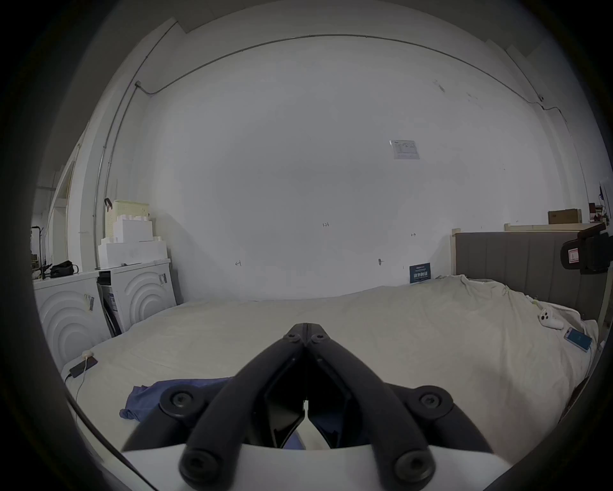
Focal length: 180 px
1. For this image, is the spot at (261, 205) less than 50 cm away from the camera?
No
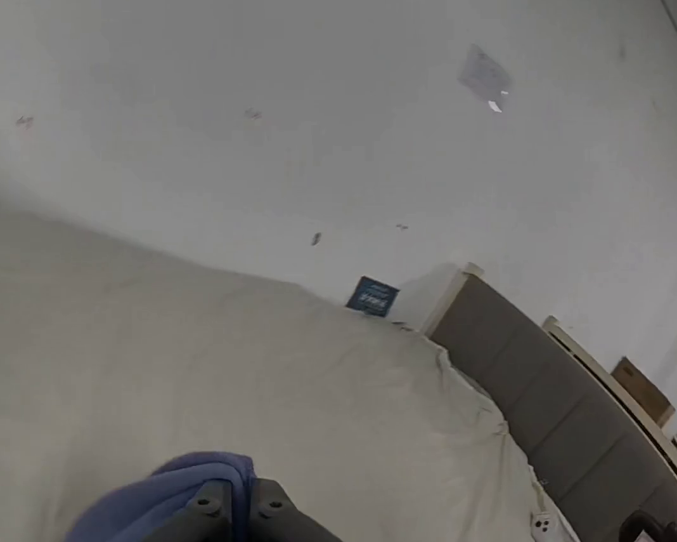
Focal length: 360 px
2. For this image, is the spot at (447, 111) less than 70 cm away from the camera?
No
